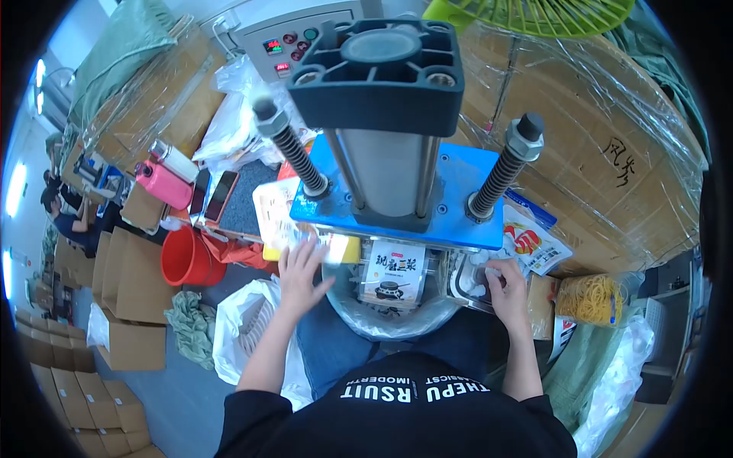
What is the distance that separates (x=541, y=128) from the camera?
9.9cm

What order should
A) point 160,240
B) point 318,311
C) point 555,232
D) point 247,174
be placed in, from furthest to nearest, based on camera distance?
point 160,240 > point 247,174 > point 318,311 > point 555,232

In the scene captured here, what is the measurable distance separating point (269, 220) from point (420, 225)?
0.352m

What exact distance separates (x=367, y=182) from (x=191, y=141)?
0.814 m

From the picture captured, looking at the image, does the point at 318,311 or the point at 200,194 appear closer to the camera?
the point at 318,311

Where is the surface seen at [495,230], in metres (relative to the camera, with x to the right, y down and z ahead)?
(0.139, 0.006, 0.214)

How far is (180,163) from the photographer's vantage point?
1.852 feet

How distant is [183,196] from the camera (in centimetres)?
59.8

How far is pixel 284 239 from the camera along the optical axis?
0.469 meters

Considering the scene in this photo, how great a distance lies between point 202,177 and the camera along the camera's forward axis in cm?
63.3

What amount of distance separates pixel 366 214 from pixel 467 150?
14.6cm

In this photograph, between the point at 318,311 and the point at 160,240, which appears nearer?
the point at 318,311

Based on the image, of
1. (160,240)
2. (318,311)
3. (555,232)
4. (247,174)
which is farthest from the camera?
(160,240)

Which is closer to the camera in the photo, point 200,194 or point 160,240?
point 200,194

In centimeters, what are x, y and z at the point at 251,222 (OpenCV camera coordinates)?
(-27.1, -0.7, 53.9)

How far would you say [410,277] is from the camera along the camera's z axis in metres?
0.391

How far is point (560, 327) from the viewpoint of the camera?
301 millimetres

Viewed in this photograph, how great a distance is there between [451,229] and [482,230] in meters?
0.034

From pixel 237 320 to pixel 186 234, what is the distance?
23.49 inches

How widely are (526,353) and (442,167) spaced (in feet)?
1.067

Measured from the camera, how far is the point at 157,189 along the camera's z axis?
0.502 metres

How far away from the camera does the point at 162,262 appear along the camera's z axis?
101.9 centimetres

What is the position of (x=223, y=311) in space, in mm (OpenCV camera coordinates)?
(-521, 329, 739)
